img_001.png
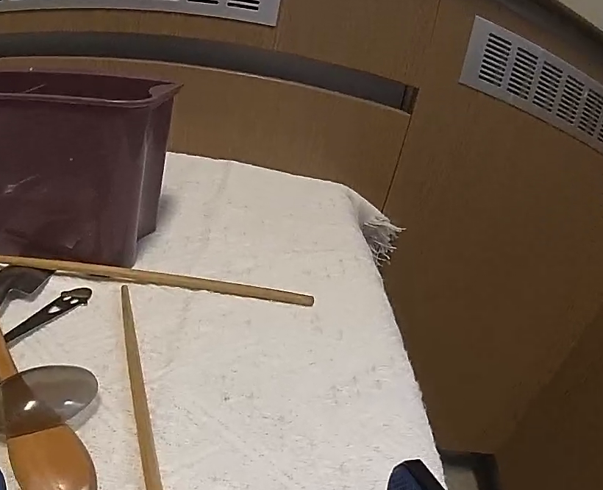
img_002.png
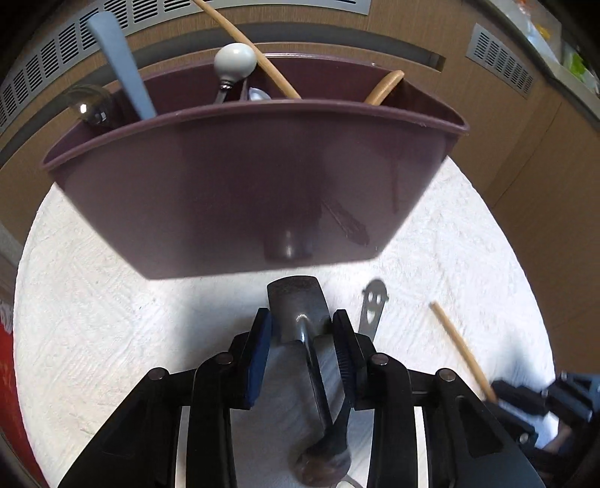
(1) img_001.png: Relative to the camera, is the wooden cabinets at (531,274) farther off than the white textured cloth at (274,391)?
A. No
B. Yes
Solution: B
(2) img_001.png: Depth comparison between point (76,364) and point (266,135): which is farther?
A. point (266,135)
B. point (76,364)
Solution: A
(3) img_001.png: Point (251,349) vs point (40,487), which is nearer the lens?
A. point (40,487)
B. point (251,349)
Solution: A
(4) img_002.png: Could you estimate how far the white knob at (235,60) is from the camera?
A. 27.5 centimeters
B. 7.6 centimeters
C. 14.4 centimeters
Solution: B
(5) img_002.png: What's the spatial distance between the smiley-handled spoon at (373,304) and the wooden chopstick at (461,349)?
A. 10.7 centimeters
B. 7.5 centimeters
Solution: B
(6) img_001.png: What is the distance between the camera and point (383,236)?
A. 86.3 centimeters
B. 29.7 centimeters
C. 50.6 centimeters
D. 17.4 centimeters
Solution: C
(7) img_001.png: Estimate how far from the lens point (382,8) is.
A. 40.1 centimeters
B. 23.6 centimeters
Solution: A
